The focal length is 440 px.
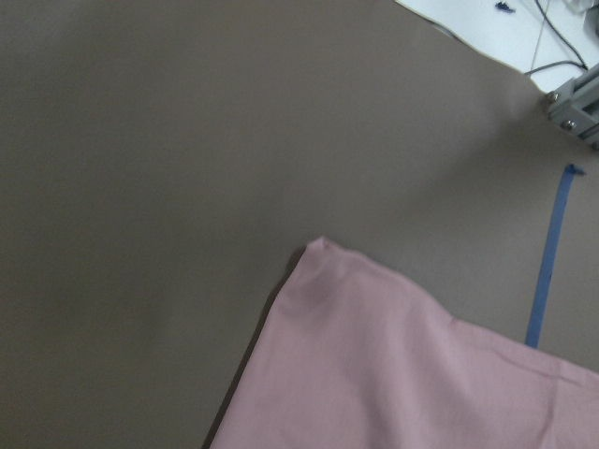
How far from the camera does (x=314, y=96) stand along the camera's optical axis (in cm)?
29.9

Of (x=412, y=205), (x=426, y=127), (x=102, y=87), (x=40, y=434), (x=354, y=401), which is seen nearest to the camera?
(x=40, y=434)

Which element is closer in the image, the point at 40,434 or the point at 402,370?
the point at 40,434

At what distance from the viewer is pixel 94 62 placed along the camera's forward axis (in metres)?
0.260

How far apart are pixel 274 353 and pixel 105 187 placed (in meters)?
0.128

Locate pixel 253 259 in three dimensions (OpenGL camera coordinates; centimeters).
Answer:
(-2.6, -1.8, -24.6)

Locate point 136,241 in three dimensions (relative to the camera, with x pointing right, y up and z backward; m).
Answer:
(-0.087, -0.008, -0.231)

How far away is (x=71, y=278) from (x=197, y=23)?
0.184m

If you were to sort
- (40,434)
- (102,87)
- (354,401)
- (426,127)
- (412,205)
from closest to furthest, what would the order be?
(40,434)
(354,401)
(102,87)
(412,205)
(426,127)

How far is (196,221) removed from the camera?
0.245 m

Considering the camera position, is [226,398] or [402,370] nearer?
[226,398]

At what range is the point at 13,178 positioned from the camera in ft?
0.734

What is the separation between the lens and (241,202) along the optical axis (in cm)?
25.6

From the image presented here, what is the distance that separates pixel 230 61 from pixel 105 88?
0.267ft

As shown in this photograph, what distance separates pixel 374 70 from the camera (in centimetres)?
32.4

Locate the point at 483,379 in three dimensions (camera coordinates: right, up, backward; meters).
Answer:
(0.111, -0.092, -0.262)

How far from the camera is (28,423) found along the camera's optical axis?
190 mm

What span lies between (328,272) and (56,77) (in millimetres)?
194

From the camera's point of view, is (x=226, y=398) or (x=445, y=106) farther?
(x=445, y=106)

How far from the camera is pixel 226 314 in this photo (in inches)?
9.12

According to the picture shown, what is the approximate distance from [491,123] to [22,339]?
0.339 metres

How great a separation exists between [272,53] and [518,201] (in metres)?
0.207

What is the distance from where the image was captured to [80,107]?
0.813 ft
